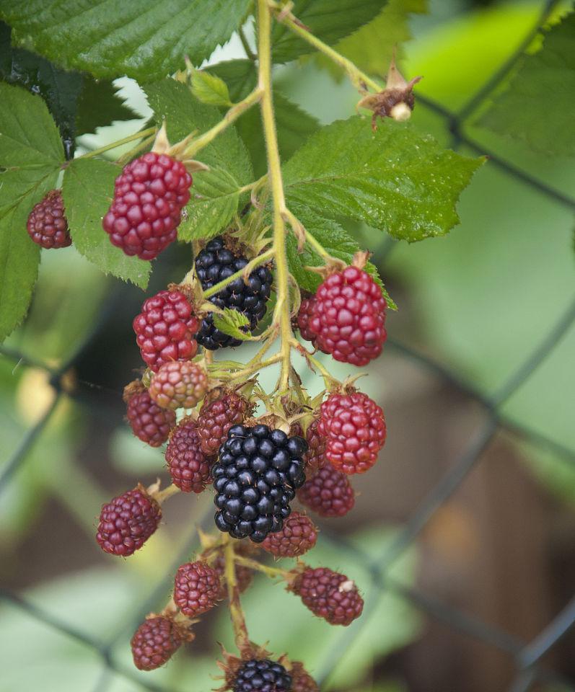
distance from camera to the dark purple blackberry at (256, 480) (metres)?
Close to 0.261 m.

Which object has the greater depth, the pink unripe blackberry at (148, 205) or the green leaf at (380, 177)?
The green leaf is further away.

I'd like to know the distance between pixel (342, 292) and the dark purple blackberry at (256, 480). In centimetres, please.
Best guess: 4.3 cm.

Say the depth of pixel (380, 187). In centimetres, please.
Roughly 29.6 cm.

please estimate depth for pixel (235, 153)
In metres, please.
0.301 m.

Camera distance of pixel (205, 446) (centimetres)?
Estimated at 27.3 cm.

